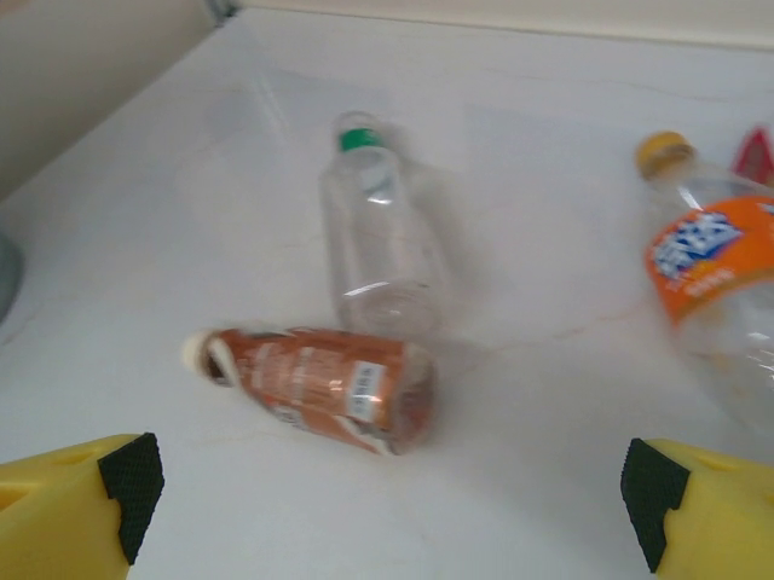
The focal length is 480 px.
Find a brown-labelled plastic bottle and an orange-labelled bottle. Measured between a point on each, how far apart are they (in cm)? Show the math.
Brown-labelled plastic bottle: at (321, 387), depth ≈ 23.4 cm
Orange-labelled bottle: at (714, 278), depth ≈ 21.6 cm
Difference across the image ≈ 19.0 cm
Depth difference = 23.4 - 21.6 = 1.8 cm
Distance = sqrt(difference across the image^2 + depth difference^2) = sqrt(19.0^2 + 1.8^2) = 19.1 cm
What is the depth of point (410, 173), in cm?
39.7
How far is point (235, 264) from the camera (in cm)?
38.2
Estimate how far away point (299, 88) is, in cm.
51.7
